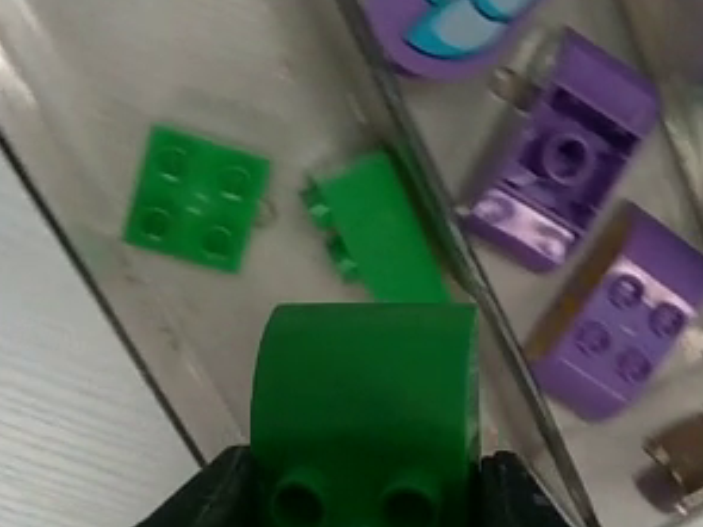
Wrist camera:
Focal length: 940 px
Q: If paint floods the photo upward from the bottom, does the green block located at (375, 234) stay clear of it longer than the green arched brick located at (365, 404)?
A: no
B: yes
A: B: yes
Q: If a torch held at the camera lights two identical objects, which ends up lit more strongly, the green block located at (375, 234) or the green arched brick located at (365, 404)?
A: the green block
B: the green arched brick
A: B: the green arched brick
Q: With y pointing up, when moving the mouse from the green arched brick located at (365, 404) to the green block located at (375, 234), is the vertical offset negative or positive?
A: positive
B: negative
A: A: positive
